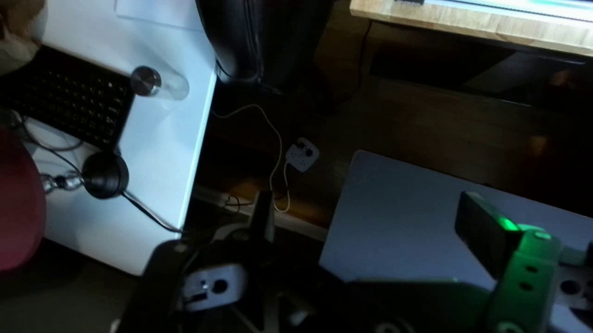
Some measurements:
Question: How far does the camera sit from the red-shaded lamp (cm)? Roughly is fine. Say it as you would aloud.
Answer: Thirty-nine centimetres

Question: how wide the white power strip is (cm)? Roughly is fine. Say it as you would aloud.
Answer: Ten centimetres

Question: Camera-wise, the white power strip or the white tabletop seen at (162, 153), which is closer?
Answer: The white tabletop

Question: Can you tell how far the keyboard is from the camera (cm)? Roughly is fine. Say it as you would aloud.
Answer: Fifty-seven centimetres

